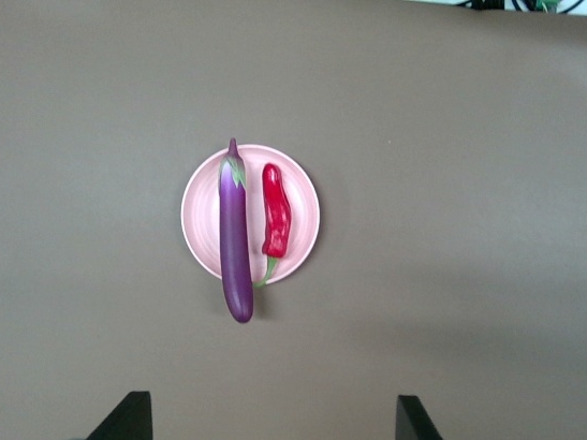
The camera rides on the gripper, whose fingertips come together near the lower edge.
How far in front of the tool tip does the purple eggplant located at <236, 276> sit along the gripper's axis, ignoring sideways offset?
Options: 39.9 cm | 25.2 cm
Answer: 39.9 cm
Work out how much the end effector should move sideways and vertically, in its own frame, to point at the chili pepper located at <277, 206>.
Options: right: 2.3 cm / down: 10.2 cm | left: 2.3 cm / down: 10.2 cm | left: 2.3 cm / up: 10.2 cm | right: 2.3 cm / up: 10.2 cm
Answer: left: 2.3 cm / up: 10.2 cm
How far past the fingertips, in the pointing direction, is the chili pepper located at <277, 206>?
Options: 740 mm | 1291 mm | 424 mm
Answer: 424 mm
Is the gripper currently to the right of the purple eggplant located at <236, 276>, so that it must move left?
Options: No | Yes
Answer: Yes
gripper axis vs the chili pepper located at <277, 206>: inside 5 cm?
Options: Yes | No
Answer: No
